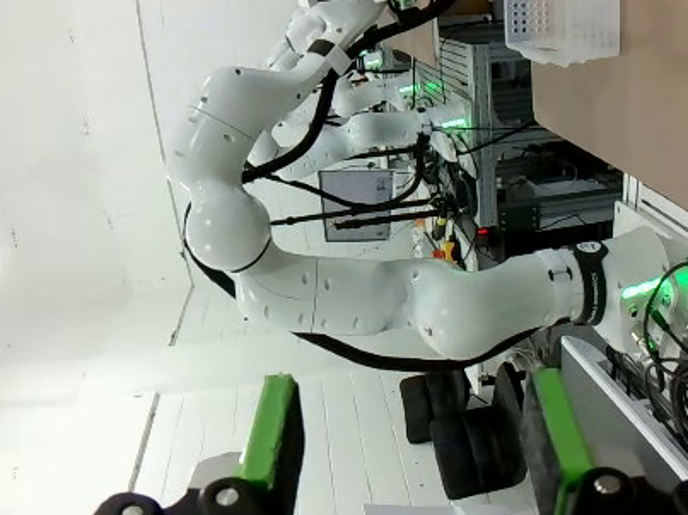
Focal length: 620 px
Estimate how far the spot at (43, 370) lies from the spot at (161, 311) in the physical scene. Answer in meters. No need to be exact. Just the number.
1.0

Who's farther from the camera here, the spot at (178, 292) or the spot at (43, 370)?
spot at (178, 292)

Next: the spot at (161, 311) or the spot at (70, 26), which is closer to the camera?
spot at (70, 26)

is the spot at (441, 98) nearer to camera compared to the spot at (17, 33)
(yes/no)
Yes.

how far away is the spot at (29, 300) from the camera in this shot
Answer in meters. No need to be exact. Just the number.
4.3

